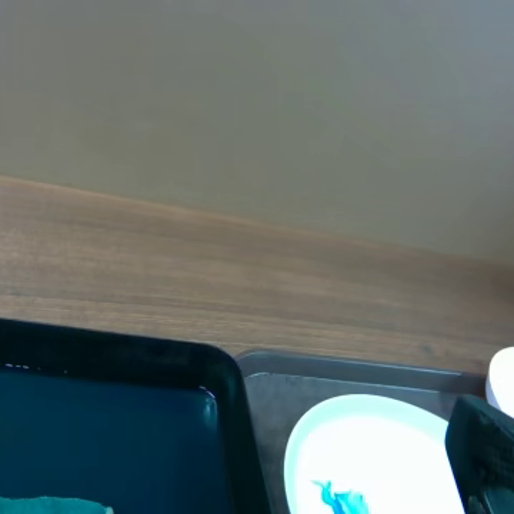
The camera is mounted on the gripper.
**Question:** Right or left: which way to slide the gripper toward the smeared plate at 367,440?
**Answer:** Measured against the claw, the smeared plate at 367,440 lies right.

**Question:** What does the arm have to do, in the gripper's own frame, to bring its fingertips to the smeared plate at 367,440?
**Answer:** The TCP reaches the smeared plate at 367,440 after a tool-frame translation of 11.2 centimetres to the right, 20.1 centimetres down and 17.9 centimetres forward.

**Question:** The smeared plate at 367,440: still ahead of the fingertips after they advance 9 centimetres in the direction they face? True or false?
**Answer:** True.

